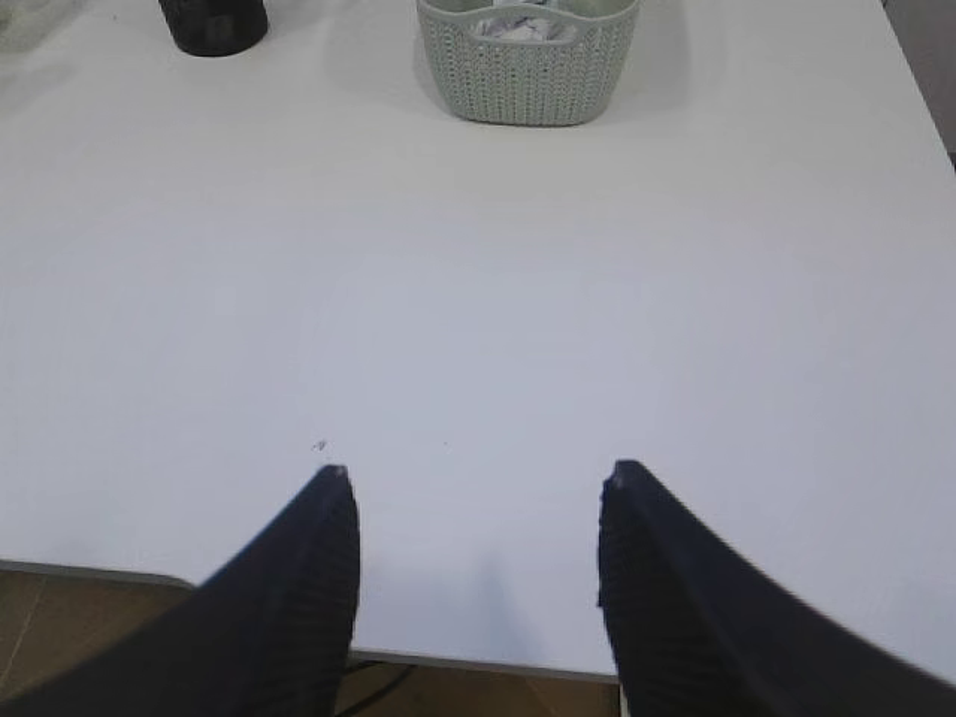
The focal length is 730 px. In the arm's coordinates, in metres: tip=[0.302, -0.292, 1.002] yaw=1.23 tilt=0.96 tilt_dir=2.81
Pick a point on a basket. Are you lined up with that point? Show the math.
Basket: pixel (526, 67)
Where the gripper would land if lowered straight down: (478, 660)
Error right in the picture: about 0.039 m
Error up in the picture: about 0.356 m
Picture right, in the arm's axes = (cos(yaw), sin(yaw)) = (cos(1.23), sin(1.23)) = (0.334, 0.942)
Picture up, in the arm's axes = (-sin(yaw), cos(yaw)) = (-0.942, 0.334)
Move = error right * picture right + error up * picture up = 0.039 * (0.334, 0.942) + 0.356 * (-0.942, 0.334) = (-0.322, 0.156) m
Target = tip + move = (0.302, -0.292) + (-0.322, 0.156) = (-0.020, -0.136) m
Distance to move = sqrt((-0.322)^2 + 0.156^2) = 0.358 m
Lined up (within 0.02 m)? 0.358 >= 0.02, so no
